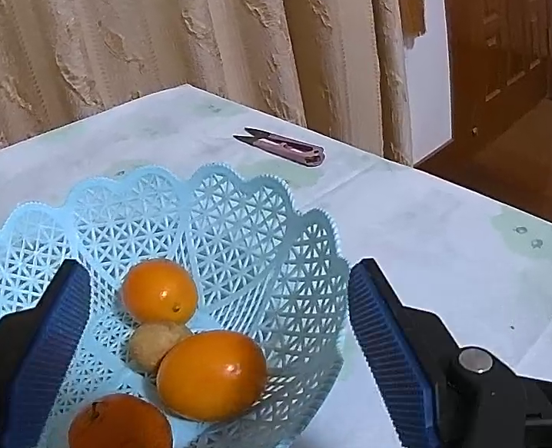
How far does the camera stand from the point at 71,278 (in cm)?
10.4

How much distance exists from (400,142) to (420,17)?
0.394 metres

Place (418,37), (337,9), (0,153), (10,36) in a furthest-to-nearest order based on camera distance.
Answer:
(418,37), (337,9), (10,36), (0,153)

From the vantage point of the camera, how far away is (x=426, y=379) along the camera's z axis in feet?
0.263

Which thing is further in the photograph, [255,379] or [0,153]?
[0,153]

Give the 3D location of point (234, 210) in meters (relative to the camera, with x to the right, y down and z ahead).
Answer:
(-0.022, -0.007, 0.249)

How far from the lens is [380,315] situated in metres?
0.100

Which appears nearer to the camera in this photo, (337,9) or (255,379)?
(255,379)

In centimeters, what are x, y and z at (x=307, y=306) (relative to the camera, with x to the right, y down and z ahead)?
(1.4, 3.5, 19.7)

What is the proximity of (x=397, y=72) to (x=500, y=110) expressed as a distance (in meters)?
0.981

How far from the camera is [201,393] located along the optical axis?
167mm

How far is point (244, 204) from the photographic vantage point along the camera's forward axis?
0.245m

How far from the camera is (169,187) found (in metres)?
0.265

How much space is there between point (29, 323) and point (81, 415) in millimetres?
89

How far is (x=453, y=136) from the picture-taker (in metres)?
1.528

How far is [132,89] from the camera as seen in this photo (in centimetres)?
77.2

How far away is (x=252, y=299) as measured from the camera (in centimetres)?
22.9

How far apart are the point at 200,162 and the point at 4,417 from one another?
13.02 inches

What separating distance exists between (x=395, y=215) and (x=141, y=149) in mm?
250

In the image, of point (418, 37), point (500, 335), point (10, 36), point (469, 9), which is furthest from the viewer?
point (469, 9)

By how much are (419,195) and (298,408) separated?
193 millimetres

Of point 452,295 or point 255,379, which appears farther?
point 452,295

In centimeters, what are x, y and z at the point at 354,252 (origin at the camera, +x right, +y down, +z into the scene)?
(4.4, 1.7, 26.4)
